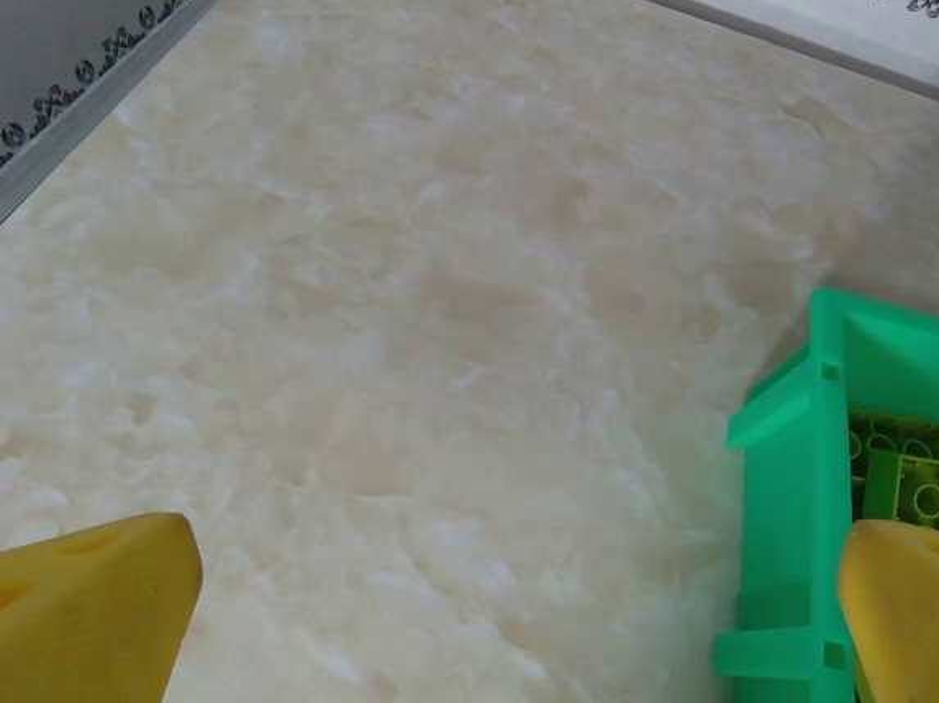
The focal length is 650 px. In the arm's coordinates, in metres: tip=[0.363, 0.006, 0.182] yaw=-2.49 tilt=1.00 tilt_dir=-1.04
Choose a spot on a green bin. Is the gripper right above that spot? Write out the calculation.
Green bin: pixel (875, 358)
Spot straight below the gripper: (438, 637)
Offset right in the picture ~ 0.159 m
Offset up in the picture ~ 0.095 m
Picture right, in the arm's axes = (cos(yaw), sin(yaw)) = (cos(-2.49), sin(-2.49)) = (-0.795, -0.606)
Picture up, in the arm's axes = (-sin(yaw), cos(yaw)) = (0.606, -0.795)
Move = offset right * picture right + offset up * picture up = 0.159 * (-0.795, -0.606) + 0.095 * (0.606, -0.795) = (-0.069, -0.172) m
New position = tip + move = (0.363, 0.006) + (-0.069, -0.172) = (0.294, -0.166) m
Distance to move = sqrt((-0.069)**2 + (-0.172)**2) = 0.185 m
Lined up (within 0.02 m)? 0.185 >= 0.02, so no
